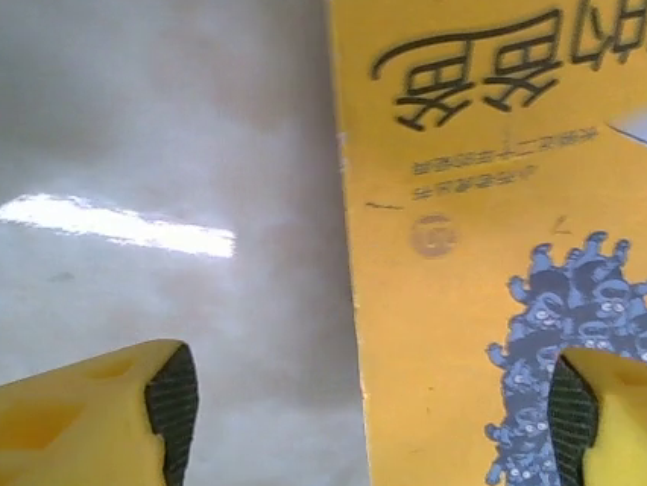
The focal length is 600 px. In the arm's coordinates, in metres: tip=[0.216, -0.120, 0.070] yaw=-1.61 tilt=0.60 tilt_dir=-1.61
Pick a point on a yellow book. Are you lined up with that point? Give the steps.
Yellow book: pixel (497, 85)
Where the gripper would land if it went straight down: (224, 205)
Gap right in the picture: about 0.039 m
Gap up in the picture: about 0.035 m
Picture right, in the arm's axes = (cos(yaw), sin(yaw)) = (cos(-1.61), sin(-1.61)) = (-0.039, -0.999)
Picture up, in the arm's axes = (-sin(yaw), cos(yaw)) = (0.999, -0.039)
Move = gap right * picture right + gap up * picture up = 0.039 * (-0.039, -0.999) + 0.035 * (0.999, -0.039) = (0.033, -0.040) m
Goal = tip + move = (0.216, -0.120) + (0.033, -0.040) = (0.249, -0.160) m
Length of the move = sqrt(0.033^2 + (-0.040)^2) = 0.052 m
Lined up (within 0.02 m)? 0.052 >= 0.02, so no
